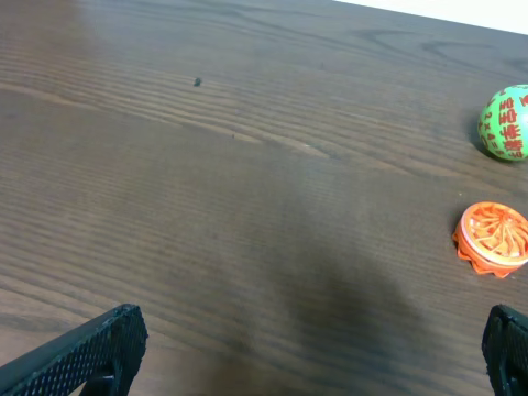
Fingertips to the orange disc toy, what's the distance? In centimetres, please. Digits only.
19.5
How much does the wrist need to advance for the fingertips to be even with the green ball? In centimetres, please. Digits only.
21.8
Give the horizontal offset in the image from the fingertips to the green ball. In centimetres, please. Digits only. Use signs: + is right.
+17.3
